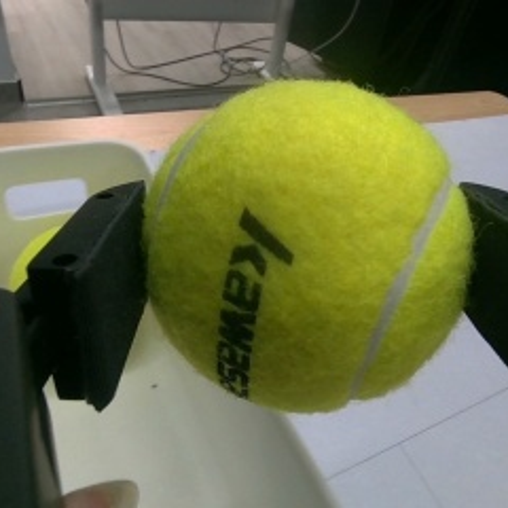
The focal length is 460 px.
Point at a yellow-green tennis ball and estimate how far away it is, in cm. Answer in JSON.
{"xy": [310, 231], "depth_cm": 7.6}
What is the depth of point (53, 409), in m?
0.234
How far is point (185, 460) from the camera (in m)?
0.225
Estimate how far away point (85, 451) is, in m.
0.223
